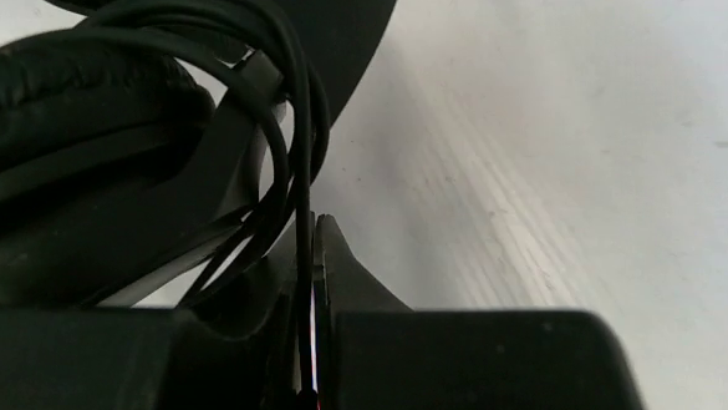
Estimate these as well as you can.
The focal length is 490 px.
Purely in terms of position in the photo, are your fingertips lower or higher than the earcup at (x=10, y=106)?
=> lower
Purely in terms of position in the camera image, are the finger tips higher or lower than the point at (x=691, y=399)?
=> higher
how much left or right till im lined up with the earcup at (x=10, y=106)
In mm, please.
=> left by 43 millimeters
